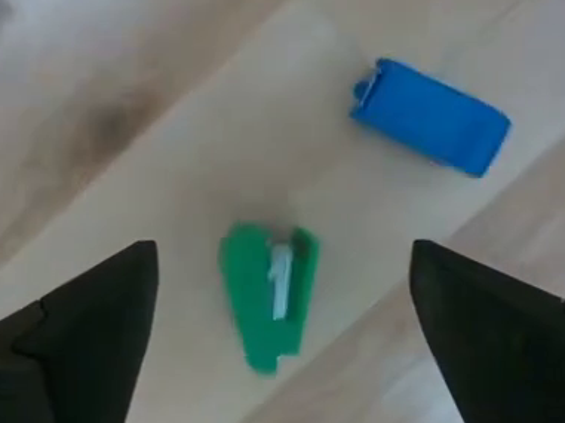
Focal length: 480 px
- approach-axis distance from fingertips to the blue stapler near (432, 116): 2 centimeters
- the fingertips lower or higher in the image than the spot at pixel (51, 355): higher
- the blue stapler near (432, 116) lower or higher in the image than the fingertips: higher
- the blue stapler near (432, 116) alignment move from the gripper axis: right by 4 centimeters and up by 3 centimeters
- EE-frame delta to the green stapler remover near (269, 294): left by 0 centimeters, down by 2 centimeters and forward by 1 centimeter
